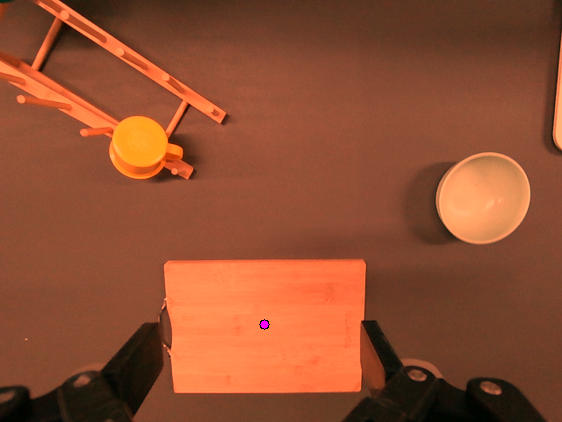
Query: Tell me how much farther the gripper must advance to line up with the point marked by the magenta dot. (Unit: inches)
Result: 15.6 inches.
